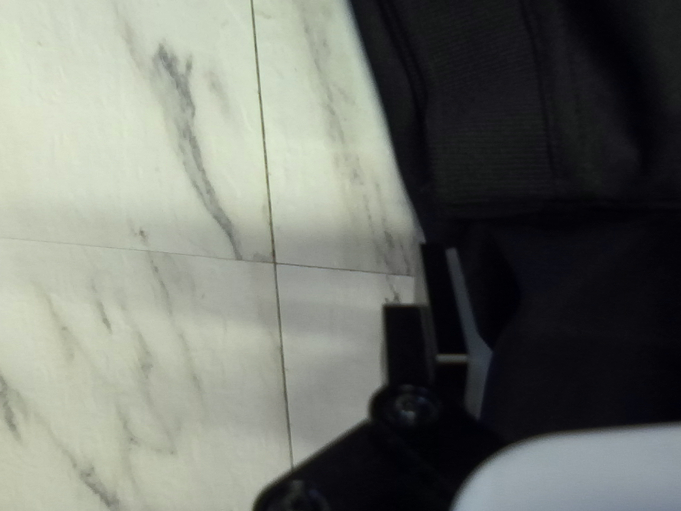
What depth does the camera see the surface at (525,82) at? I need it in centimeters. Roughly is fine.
approximately 17 cm

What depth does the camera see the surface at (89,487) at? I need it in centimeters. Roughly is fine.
approximately 32 cm

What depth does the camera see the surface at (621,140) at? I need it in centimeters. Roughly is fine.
approximately 17 cm

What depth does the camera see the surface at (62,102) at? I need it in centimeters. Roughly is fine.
approximately 24 cm

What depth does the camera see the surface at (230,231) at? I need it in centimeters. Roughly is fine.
approximately 24 cm

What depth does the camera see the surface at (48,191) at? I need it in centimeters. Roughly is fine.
approximately 26 cm

